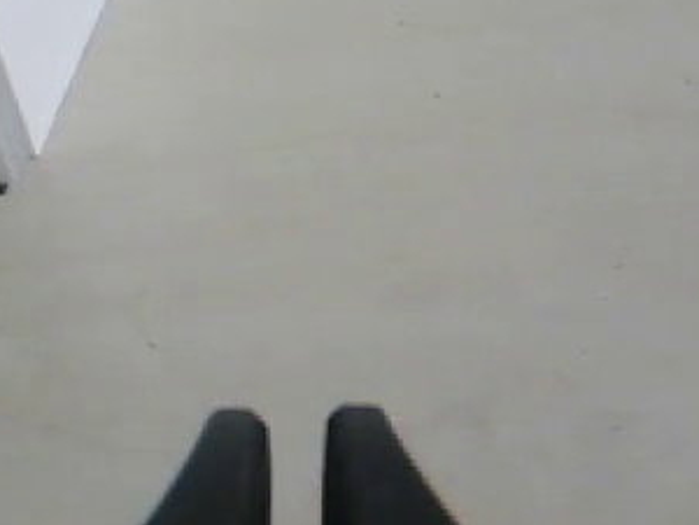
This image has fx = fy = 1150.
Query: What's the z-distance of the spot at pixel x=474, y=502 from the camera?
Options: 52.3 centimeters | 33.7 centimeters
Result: 33.7 centimeters
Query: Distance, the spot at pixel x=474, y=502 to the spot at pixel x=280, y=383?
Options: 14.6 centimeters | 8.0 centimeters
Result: 8.0 centimeters
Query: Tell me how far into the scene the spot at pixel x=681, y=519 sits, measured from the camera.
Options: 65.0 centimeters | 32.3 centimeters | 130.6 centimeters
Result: 32.3 centimeters
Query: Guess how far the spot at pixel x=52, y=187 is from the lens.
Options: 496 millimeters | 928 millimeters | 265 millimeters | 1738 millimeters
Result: 496 millimeters
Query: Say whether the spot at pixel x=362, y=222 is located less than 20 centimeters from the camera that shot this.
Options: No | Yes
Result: No
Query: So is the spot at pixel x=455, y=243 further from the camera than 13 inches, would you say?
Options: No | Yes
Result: Yes
